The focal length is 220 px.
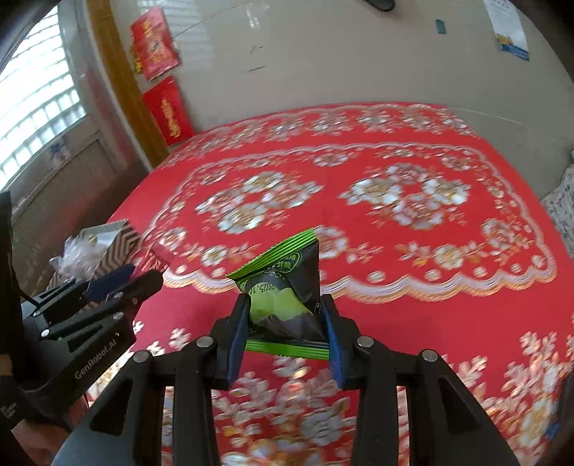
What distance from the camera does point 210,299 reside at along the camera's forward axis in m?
0.194

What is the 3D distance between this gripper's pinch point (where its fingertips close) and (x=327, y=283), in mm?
59

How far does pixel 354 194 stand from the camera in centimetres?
24.2

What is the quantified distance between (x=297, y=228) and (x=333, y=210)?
45mm

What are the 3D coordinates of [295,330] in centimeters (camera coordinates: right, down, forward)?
(0.5, 3.9, 9.3)

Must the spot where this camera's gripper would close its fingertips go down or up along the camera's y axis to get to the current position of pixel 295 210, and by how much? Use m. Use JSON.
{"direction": "up", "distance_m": 0.072}

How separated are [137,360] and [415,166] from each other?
34.2cm

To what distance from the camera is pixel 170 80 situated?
1.725ft

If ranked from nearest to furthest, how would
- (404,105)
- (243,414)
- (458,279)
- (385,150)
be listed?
1. (243,414)
2. (458,279)
3. (385,150)
4. (404,105)

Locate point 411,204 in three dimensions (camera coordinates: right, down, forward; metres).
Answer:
(0.139, -0.041, 0.211)

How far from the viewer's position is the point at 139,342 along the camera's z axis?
17.3 cm

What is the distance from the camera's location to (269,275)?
0.356 ft

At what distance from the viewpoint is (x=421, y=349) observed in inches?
4.70

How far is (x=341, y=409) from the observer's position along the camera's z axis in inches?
4.28

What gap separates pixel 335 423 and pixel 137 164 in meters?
0.917

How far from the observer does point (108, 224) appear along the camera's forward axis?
29.5 centimetres

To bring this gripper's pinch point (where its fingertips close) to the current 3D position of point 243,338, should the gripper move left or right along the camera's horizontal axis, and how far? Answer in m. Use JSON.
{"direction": "left", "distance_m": 0.019}

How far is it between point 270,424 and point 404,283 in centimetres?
14.6

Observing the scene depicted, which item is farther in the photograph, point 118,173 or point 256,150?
point 118,173

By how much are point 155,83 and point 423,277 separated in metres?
0.914

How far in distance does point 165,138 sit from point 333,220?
32.10 inches

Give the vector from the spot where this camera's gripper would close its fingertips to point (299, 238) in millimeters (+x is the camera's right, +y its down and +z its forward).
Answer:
(6, -39, -14)

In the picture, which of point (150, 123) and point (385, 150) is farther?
point (150, 123)

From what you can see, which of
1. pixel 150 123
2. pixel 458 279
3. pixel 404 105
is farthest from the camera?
pixel 150 123

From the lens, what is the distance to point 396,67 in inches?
15.87

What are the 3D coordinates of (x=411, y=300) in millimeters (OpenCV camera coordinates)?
(98, 45, 146)
